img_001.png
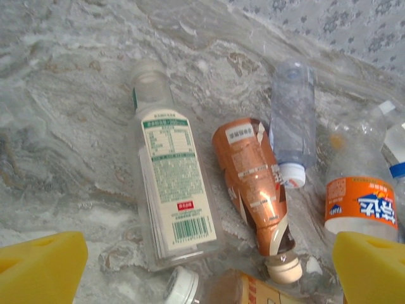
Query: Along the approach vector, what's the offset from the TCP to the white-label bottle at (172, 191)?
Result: ~9.0 centimetres
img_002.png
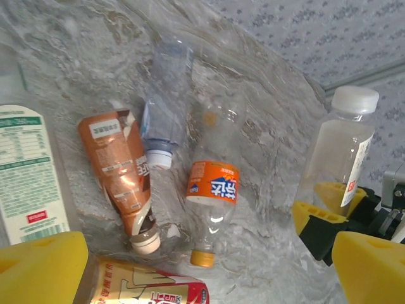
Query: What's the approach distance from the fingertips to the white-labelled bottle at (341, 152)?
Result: ~17.5 centimetres
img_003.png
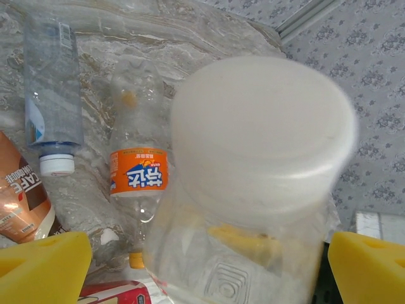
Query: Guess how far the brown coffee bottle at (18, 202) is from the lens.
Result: ~21.5 centimetres
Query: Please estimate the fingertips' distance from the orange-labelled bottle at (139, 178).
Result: ~19.7 centimetres
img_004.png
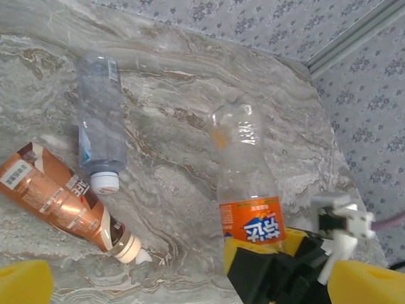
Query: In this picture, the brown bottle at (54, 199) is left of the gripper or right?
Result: left
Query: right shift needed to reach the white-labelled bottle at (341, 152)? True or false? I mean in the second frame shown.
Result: true
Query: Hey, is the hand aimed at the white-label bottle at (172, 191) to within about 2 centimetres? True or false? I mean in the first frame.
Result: false
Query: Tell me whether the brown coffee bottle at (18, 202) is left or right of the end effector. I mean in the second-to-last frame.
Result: left
